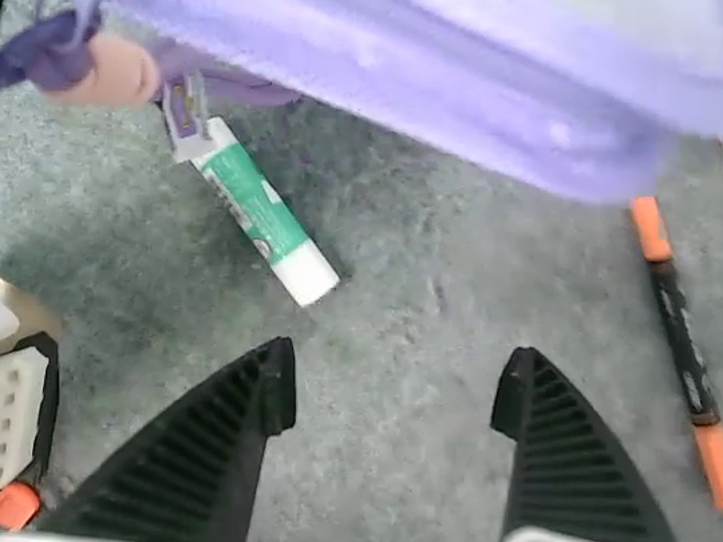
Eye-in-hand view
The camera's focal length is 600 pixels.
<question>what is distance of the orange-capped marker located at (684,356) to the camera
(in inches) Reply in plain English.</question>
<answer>The camera is separated from the orange-capped marker located at (684,356) by 10 inches.</answer>
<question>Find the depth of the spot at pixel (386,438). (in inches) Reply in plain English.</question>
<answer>The estimated depth of the spot at pixel (386,438) from the camera is 10 inches.</answer>
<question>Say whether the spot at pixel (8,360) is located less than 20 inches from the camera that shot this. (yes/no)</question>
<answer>Yes.</answer>
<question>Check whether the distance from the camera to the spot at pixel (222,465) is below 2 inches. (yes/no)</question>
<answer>No.</answer>
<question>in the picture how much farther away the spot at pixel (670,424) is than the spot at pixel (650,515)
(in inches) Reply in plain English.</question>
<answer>The spot at pixel (670,424) is more remote from the camera than the spot at pixel (650,515) by 7 inches.</answer>
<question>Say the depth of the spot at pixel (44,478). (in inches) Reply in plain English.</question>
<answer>In camera coordinates, the spot at pixel (44,478) has a depth of 10 inches.</answer>
